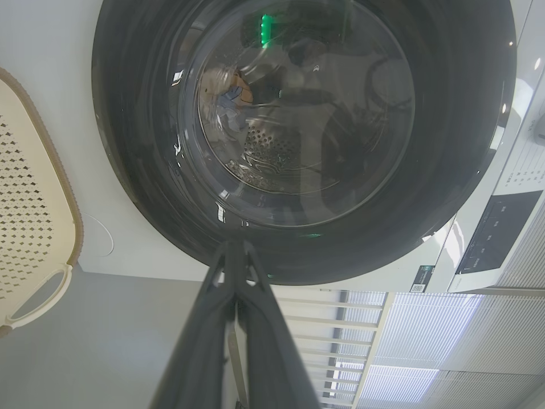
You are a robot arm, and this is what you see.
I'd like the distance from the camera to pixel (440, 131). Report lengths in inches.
13.0 inches
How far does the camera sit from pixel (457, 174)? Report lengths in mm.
346 millimeters
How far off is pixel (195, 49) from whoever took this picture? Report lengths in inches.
12.4 inches
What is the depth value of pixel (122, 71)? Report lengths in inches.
11.7 inches
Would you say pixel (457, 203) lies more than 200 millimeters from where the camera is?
yes
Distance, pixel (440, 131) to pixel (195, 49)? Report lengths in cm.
29.6 centimeters
